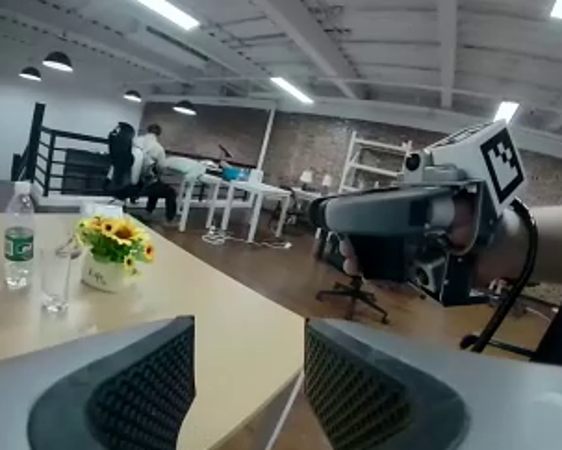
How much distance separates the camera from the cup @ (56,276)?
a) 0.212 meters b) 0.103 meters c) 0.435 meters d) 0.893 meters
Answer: c) 0.435 meters
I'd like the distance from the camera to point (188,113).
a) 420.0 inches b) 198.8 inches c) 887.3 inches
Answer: b) 198.8 inches
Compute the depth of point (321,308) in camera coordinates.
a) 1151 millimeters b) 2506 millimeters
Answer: b) 2506 millimeters
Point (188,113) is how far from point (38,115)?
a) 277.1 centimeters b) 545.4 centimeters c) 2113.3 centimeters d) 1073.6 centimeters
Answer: a) 277.1 centimeters
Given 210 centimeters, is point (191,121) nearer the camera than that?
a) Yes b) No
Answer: b) No
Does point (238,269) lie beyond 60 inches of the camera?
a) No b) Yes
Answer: b) Yes
